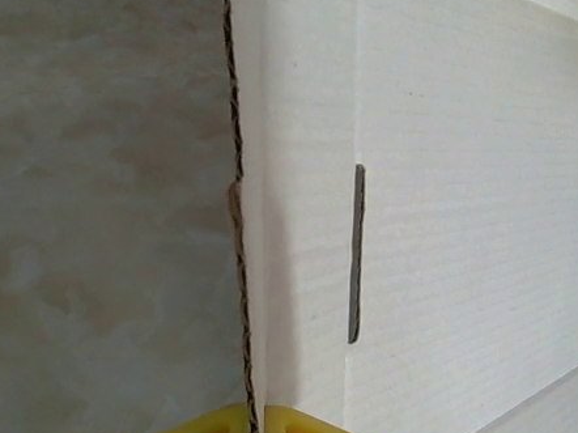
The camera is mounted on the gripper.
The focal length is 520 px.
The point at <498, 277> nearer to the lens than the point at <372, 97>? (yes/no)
No.
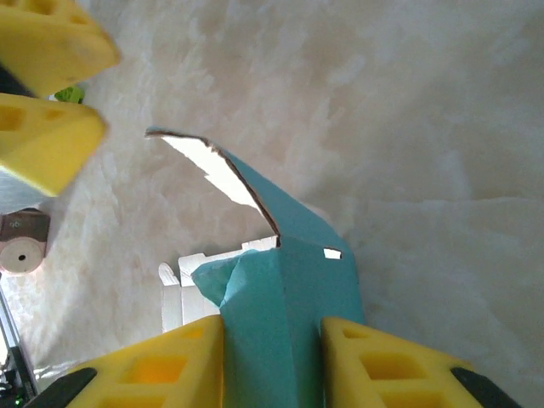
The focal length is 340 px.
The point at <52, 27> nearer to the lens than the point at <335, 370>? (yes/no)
No.
